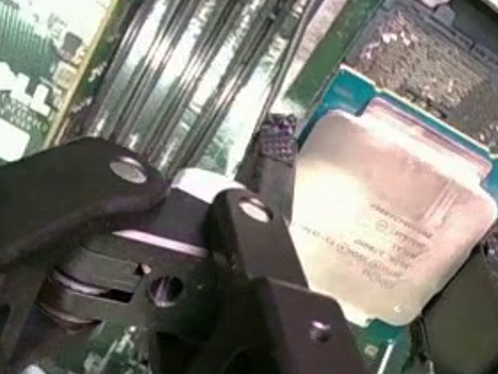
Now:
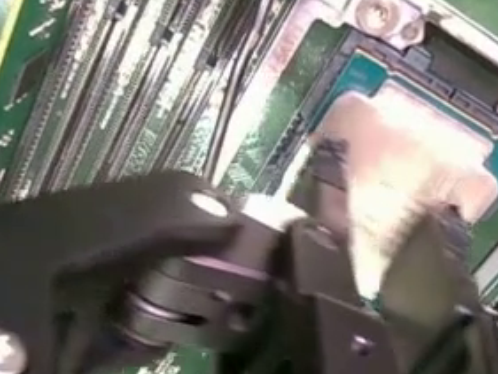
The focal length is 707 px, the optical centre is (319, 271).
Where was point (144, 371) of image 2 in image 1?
hidden
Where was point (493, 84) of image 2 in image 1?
out of view
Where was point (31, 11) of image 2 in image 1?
out of view
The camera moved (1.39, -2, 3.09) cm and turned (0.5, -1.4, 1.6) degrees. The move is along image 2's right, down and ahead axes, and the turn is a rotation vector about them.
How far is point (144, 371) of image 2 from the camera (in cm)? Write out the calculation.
In image 1: hidden, so can't triangulate
Depth by eye ≈ 20.1 cm
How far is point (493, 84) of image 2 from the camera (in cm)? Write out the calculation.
In image 1: out of view, so can't triangulate
Depth by eye ≈ 15.0 cm
